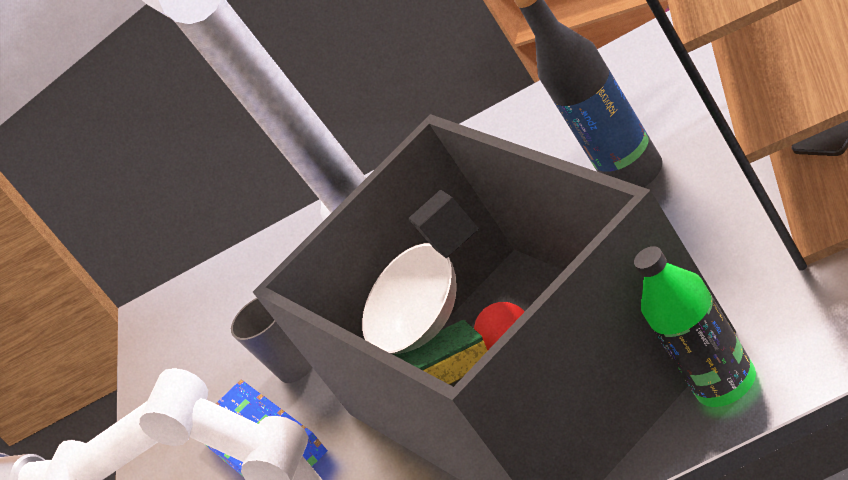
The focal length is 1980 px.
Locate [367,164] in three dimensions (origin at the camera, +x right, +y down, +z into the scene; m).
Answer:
(-0.115, -0.153, 4.023)

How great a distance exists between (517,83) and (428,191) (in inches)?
64.65

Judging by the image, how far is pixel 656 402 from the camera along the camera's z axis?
82.38 inches

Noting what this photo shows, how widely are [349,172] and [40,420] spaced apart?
1.749 meters

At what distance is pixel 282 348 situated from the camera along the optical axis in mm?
2438

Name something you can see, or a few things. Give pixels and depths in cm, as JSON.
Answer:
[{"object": "bottle", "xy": [693, 331], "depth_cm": 200.1}, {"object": "bowl", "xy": [410, 300], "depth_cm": 230.4}]

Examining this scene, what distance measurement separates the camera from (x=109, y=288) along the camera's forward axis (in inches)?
165.01

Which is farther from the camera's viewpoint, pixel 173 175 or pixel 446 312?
pixel 173 175

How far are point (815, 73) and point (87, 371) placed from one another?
210.3cm

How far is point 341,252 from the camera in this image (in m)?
2.293

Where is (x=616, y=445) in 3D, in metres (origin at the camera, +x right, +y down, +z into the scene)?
(0.201, 0.215, 2.075)

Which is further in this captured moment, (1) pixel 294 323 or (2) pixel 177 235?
(2) pixel 177 235

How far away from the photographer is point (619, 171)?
2.383 meters

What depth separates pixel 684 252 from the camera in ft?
6.765

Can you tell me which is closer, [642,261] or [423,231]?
[642,261]

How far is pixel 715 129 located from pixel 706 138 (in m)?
0.016

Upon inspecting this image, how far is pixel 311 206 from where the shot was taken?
2751mm

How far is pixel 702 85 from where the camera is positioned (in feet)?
6.562
